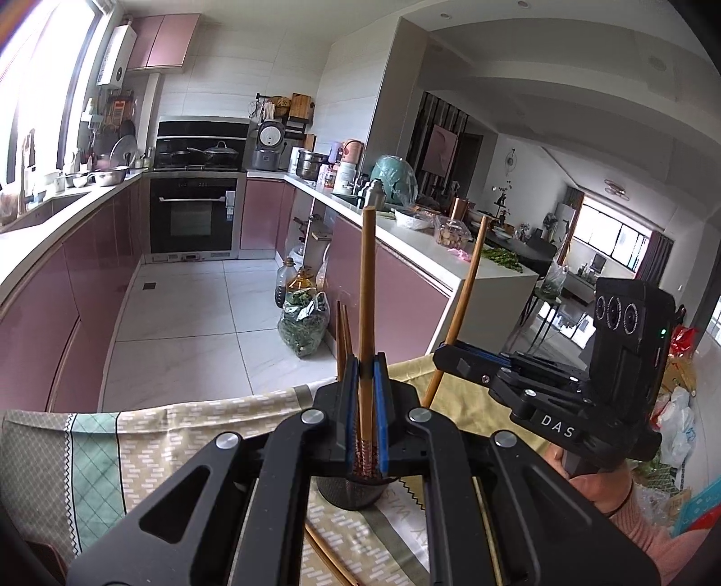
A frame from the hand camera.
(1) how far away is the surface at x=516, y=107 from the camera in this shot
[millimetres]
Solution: 2612 millimetres or so.
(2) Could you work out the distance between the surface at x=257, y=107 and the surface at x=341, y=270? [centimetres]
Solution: About 202.8 centimetres apart.
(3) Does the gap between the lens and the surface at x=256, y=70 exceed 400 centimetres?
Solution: no
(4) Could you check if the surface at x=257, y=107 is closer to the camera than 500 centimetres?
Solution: yes
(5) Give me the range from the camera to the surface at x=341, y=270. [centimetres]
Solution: Somewhere near 141.1 centimetres.
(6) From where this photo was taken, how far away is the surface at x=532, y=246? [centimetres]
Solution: I'd estimate 249.9 centimetres.
